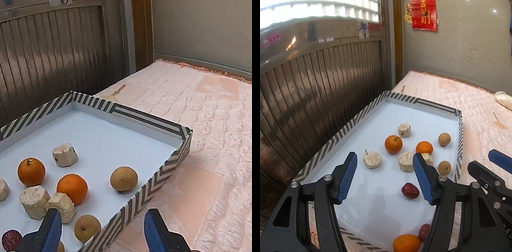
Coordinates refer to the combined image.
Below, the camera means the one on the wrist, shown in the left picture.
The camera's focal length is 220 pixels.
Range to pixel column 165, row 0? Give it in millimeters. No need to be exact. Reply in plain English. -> The distance between the lens and pixel column 165, row 0 is 701 mm.
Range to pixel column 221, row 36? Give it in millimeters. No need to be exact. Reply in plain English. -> The distance between the lens and pixel column 221, row 36 is 657 mm.
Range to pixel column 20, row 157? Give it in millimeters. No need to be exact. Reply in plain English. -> The distance between the lens and pixel column 20, row 157 is 274 mm.
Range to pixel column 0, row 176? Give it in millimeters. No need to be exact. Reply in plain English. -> The distance between the lens and pixel column 0, row 176 is 243 mm.
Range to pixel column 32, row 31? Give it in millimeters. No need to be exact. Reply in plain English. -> The distance between the lens and pixel column 32, row 31 is 427 mm.
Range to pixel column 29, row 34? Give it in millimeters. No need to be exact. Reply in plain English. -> The distance between the lens and pixel column 29, row 34 is 422 mm.
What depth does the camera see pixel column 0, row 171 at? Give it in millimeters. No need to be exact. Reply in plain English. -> The z-distance from the camera to pixel column 0, row 171 is 250 mm.
